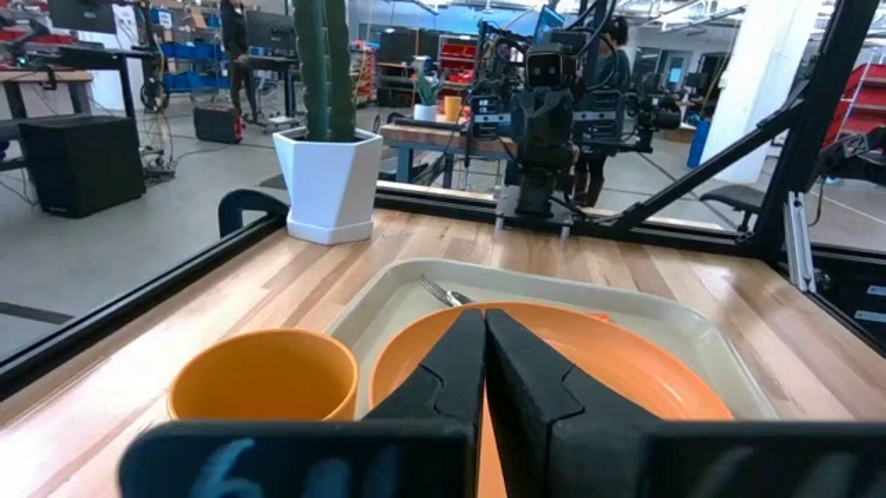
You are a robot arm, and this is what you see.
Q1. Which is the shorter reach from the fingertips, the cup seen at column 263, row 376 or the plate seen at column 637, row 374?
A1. cup

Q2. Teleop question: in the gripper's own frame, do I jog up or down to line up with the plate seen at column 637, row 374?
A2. down

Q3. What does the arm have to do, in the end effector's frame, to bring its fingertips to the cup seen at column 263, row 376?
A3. left 10.1 cm, then down 7.8 cm, then forward 9.0 cm

